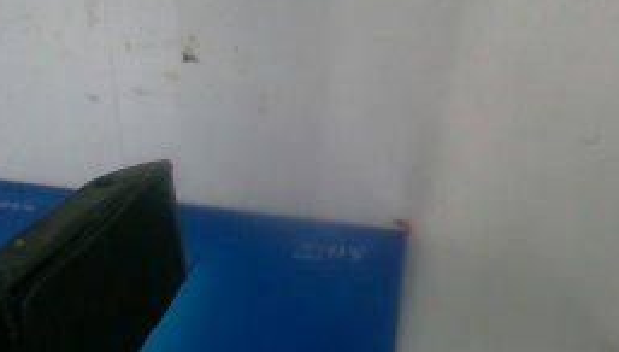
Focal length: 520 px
what depth is point (237, 288) at
No need to be exact.
Answer: ~9 inches
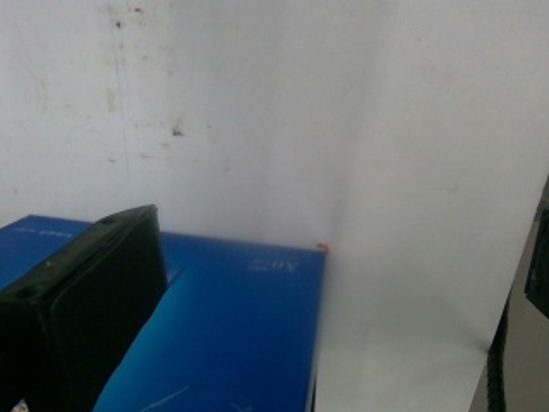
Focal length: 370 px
what depth is point (179, 28) at
No need to be exact.
Answer: ~10 inches
